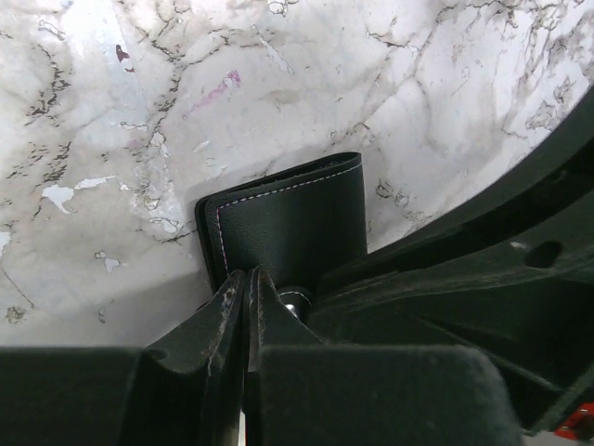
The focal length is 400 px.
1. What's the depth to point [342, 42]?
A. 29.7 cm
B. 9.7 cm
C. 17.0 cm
C.
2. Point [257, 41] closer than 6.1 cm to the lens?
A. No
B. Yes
A.
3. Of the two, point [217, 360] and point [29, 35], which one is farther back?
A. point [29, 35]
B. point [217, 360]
A.
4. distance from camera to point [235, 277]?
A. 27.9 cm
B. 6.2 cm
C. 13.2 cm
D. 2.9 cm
C.
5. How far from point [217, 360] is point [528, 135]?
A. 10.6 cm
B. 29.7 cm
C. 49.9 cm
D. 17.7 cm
B.
